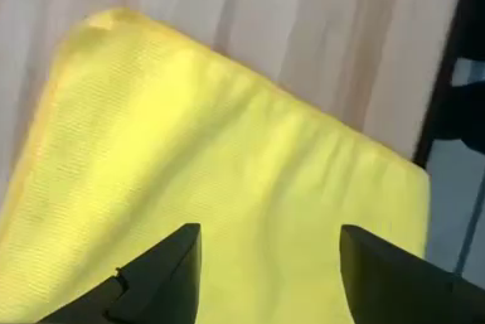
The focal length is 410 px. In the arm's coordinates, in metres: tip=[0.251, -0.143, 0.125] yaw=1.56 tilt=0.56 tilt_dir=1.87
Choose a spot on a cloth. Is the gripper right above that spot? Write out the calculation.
Cloth: pixel (204, 179)
Spot straight below the gripper: (137, 172)
Error right in the picture ~ 0.039 m
Error up in the picture ~ -0.008 m
Picture right, in the arm's axes = (cos(yaw), sin(yaw)) = (cos(1.56), sin(1.56)) = (0.011, 1.000)
Picture up, in the arm's axes = (-sin(yaw), cos(yaw)) = (-1.000, 0.011)
Move = error right * picture right + error up * picture up = 0.039 * (0.011, 1.000) + (-0.008) * (-1.000, 0.011) = (0.008, 0.039) m
Goal = tip + move = (0.251, -0.143) + (0.008, 0.039) = (0.259, -0.104) m
Distance to move = sqrt(0.008**2 + 0.039**2) = 0.040 m
Lined up (within 0.02 m)? 0.040 >= 0.02, so no
